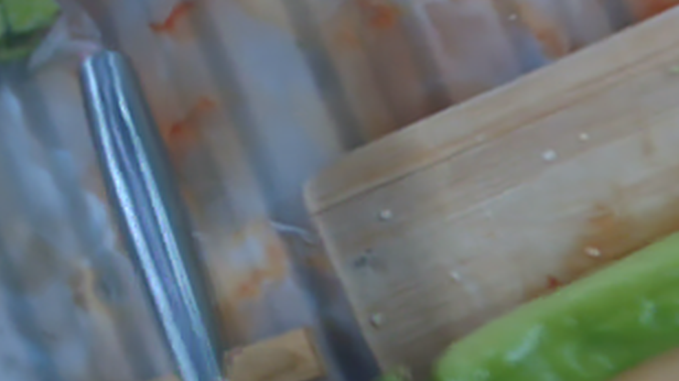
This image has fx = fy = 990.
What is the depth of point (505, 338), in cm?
37.2
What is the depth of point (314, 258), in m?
0.419
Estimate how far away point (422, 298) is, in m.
0.399
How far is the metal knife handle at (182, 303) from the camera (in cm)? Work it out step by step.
Real size ~ 1.8 cm
Opposite edges: (156, 313), (210, 294)
Size in the image = sqrt((210 - 156)**2 + (313 - 294)**2) = 57 px
Depth = focal length * real size / size in the image = 990 * 1.8 / 57 = 31.3 cm
